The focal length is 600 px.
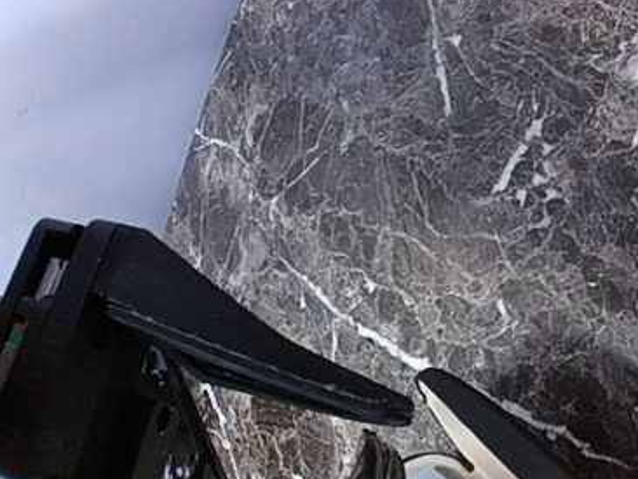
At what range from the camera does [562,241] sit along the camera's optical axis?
0.732ft

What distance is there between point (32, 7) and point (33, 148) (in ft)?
0.52

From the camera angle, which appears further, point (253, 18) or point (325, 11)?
point (253, 18)

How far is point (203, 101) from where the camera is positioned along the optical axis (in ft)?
2.16

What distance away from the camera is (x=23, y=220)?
0.65 metres

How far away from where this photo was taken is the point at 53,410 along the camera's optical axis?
0.409ft

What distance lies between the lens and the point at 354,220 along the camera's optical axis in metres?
0.35

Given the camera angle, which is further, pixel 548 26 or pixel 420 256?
pixel 420 256

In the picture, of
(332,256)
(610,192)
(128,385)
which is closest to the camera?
(128,385)

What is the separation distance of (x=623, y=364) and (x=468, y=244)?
9.6cm

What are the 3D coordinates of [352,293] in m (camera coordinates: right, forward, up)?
(0.019, 0.339, -0.031)

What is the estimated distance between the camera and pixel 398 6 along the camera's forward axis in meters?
0.34

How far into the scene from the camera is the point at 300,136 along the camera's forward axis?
16.50 inches

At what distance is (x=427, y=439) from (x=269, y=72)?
0.33 meters

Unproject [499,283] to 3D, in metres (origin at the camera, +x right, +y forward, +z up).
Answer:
(0.077, 0.248, -0.019)

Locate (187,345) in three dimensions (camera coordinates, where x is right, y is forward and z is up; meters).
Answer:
(-0.030, 0.131, -0.024)

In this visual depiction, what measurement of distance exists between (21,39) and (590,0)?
0.55 metres

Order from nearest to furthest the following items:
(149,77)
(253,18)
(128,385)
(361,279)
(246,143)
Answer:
1. (128,385)
2. (361,279)
3. (246,143)
4. (253,18)
5. (149,77)

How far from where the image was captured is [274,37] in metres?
0.49

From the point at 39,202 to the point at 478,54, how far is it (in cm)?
55.3

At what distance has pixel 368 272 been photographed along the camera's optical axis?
329 mm

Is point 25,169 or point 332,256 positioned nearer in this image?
point 332,256

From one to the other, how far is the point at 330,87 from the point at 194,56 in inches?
11.47
